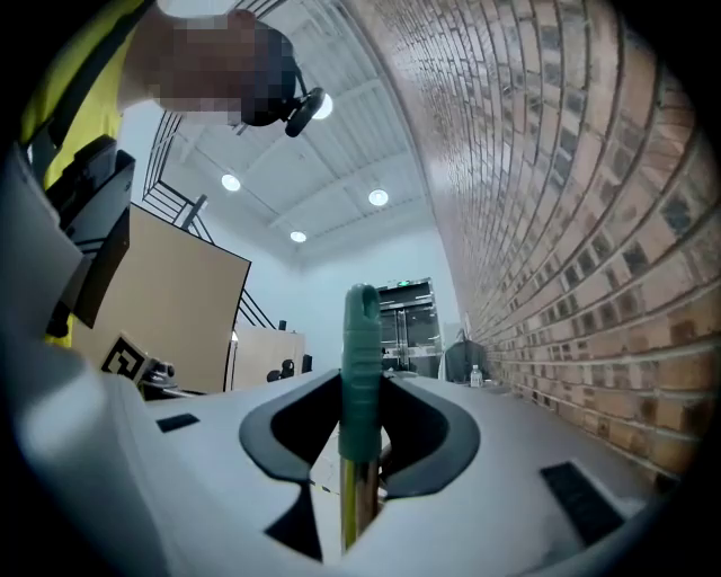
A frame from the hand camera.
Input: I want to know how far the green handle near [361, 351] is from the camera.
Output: About 0.3 feet.
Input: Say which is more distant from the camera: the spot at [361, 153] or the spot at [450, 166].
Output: The spot at [361, 153].
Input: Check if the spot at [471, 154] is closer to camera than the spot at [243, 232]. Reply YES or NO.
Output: YES.
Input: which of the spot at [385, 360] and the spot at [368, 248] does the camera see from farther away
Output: The spot at [368, 248].
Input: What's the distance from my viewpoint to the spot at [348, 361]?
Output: About 0.3 feet.
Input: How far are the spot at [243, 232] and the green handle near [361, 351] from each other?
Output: About 20.7 feet.
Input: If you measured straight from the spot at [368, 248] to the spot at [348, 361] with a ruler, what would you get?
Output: About 17.9 feet.
